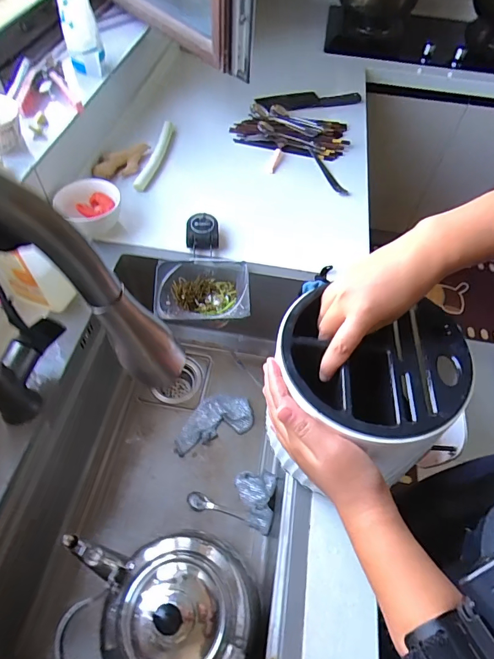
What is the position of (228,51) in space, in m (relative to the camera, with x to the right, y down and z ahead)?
(-0.041, -0.606, 0.846)

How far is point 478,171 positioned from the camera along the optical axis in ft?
5.46

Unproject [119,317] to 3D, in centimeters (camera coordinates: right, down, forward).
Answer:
(-9.7, -0.9, 29.3)

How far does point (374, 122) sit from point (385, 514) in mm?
1569

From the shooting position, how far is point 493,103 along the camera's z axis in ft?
4.45

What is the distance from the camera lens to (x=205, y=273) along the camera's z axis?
28.58 inches

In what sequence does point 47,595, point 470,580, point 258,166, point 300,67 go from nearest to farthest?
1. point 470,580
2. point 47,595
3. point 258,166
4. point 300,67

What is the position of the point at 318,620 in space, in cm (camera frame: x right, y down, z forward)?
(7.8, 32.0, 42.5)

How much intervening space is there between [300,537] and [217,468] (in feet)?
0.87

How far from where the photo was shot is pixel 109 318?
0.941 feet

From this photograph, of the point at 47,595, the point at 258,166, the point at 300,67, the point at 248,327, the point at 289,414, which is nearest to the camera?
the point at 289,414

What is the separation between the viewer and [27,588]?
0.61 meters

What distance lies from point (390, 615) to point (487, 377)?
175.3cm

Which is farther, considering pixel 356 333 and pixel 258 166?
pixel 258 166

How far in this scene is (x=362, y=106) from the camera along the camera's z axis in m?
1.14

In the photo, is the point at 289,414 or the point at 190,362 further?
the point at 190,362

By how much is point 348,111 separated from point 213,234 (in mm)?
677

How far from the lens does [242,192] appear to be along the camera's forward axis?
1047 mm

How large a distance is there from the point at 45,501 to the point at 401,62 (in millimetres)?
1638

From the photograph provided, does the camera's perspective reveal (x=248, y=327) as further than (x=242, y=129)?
No

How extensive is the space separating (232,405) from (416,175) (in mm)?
1484

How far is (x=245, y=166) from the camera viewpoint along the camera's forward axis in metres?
1.02

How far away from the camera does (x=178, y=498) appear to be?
0.68m
